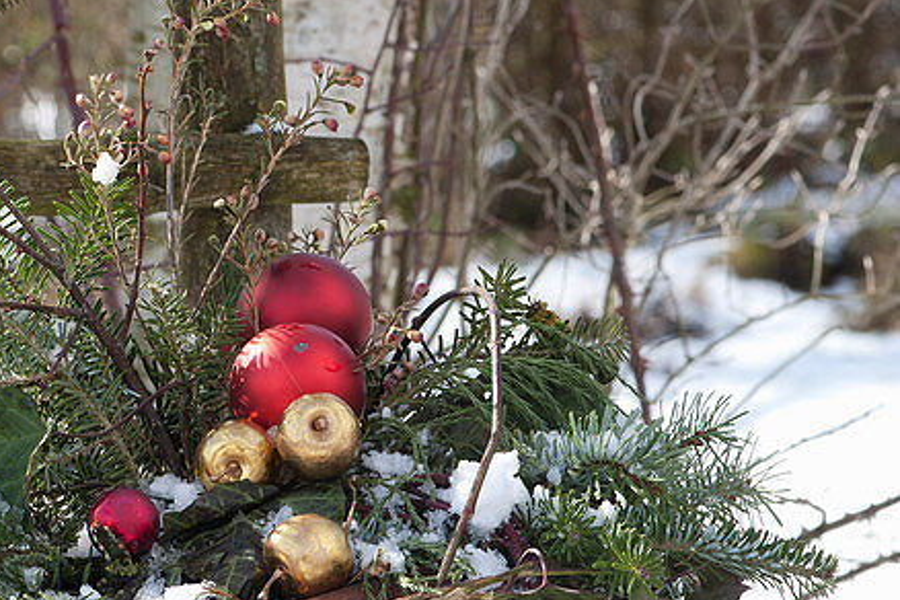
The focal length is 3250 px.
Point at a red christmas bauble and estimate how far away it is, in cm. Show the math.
Location: (292, 370)
Edge pixels: (227, 385), (358, 360)
Size in the image = sqrt((358 - 227)^2 + (385 - 360)^2) = 133 px
Real size: about 6.0 cm
Depth = focal length * real size / size in the image = 3250 * 6.0 / 133 = 146.6 cm
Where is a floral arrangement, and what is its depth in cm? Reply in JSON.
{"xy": [216, 559], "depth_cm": 144.4}
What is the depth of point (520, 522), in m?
1.46
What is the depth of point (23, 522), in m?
1.51
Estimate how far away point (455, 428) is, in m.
1.52
